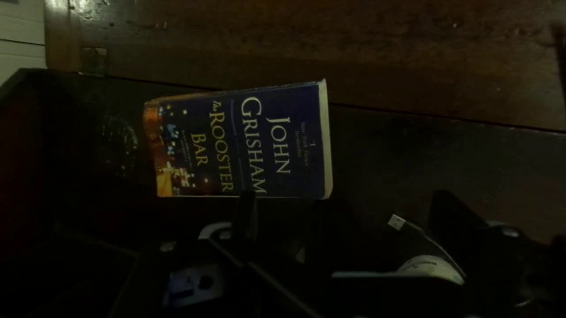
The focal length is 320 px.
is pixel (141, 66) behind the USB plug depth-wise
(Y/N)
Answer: Y
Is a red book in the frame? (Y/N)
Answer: N
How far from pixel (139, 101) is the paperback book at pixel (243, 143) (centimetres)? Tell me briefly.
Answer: That's roughly 16.0 centimeters.
